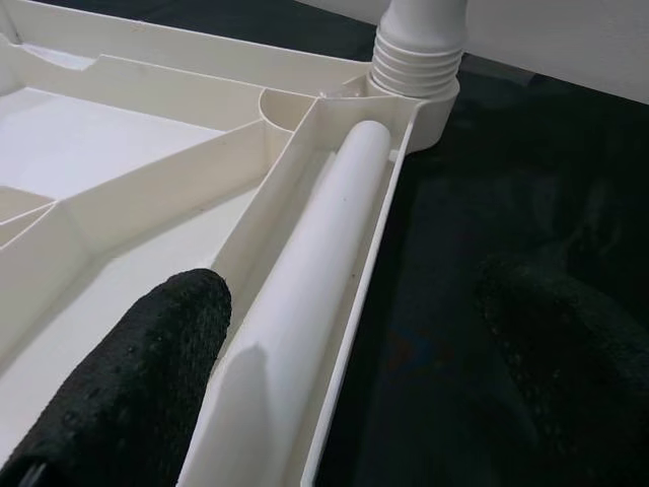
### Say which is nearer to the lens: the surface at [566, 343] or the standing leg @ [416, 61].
The surface at [566, 343].

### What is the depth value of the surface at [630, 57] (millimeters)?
Approximately 362 millimeters.

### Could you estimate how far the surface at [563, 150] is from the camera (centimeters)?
Approximately 26.6 centimeters.

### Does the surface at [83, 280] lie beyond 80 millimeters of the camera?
Yep.

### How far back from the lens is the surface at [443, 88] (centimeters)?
Approximately 22.5 centimeters.

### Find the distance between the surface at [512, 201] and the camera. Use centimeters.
Approximately 22.9 centimeters.

